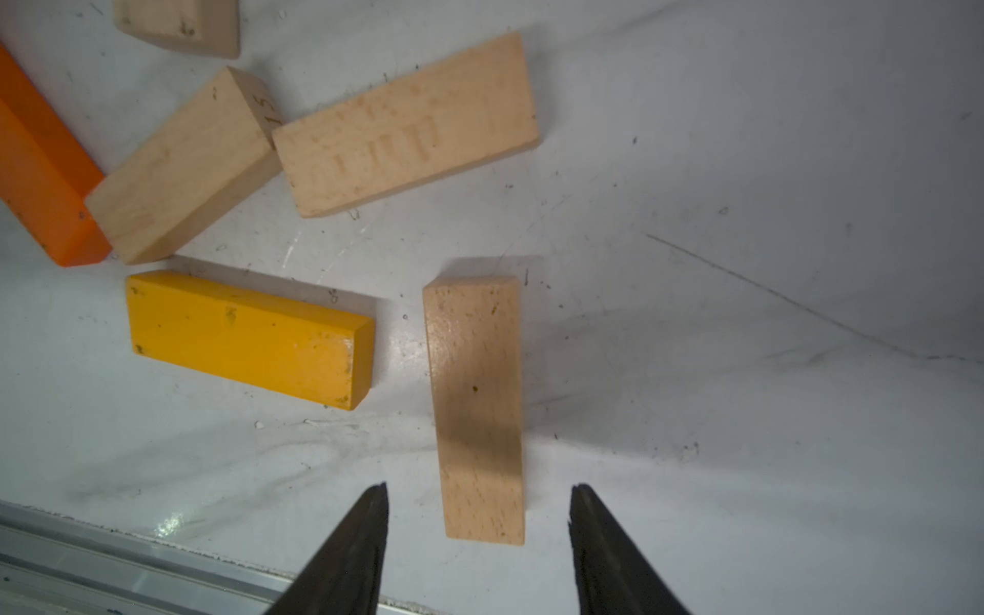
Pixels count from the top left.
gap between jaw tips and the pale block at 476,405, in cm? 2.6 centimeters
